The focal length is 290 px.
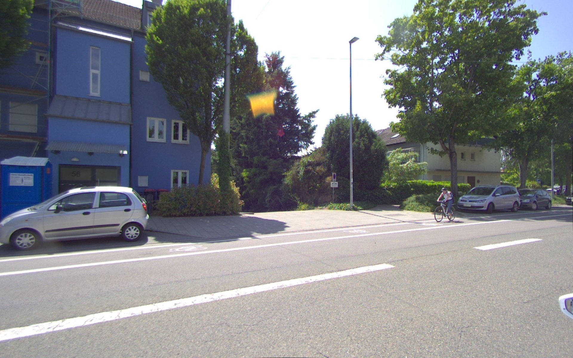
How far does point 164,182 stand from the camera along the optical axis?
638 inches

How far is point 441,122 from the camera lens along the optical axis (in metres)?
20.5

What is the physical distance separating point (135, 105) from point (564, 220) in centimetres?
2035

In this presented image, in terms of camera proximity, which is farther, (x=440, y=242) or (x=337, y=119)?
(x=337, y=119)

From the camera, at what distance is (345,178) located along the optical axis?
809 inches

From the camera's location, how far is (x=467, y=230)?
916 centimetres

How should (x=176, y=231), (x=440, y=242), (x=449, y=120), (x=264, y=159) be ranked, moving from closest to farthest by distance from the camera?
(x=440, y=242) < (x=176, y=231) < (x=449, y=120) < (x=264, y=159)

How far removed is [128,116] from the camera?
43.9 ft

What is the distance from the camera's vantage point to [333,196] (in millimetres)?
20390

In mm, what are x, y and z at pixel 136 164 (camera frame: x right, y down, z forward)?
(-8064, -827, 15526)

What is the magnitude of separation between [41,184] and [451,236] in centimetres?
1342

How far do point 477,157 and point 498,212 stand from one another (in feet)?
73.2

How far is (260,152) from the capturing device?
107 ft

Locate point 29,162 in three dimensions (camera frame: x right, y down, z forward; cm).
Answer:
(-889, -61, 1007)

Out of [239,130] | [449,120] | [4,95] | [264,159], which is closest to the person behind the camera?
[4,95]

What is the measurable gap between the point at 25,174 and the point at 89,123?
3268mm

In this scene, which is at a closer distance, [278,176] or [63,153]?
[63,153]

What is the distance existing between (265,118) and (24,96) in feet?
62.6

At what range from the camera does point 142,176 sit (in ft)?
51.6

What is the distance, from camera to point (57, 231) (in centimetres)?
770

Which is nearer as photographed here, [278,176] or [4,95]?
[4,95]

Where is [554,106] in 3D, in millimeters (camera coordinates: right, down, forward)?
(21886, -5935, 24231)

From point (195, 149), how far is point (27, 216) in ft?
33.1
